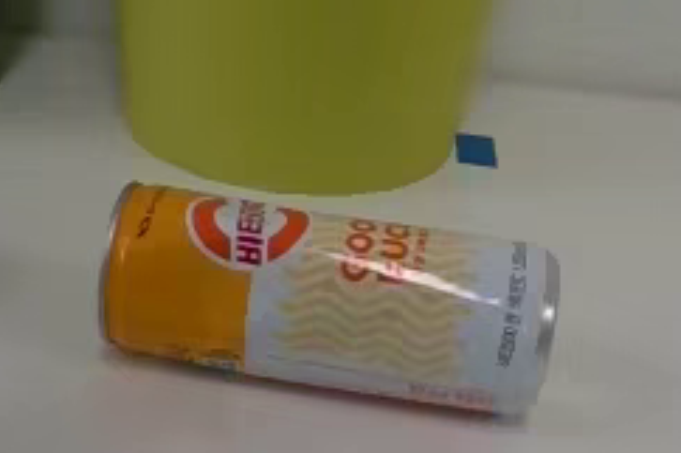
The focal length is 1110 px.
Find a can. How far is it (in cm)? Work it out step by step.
Location: (462, 322)
Edge pixels: (106, 263), (553, 335)
Apparent size = sqrt((553 - 106)^2 + (335 - 263)^2) = 453 px
Actual size: about 13.1 cm
Distance from the camera = focal length * actual size / apparent size = 1110 * 13.1 / 453 = 32.1 cm
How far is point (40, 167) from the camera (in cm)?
47.2
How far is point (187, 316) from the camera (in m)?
0.328
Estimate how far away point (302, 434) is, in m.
0.327
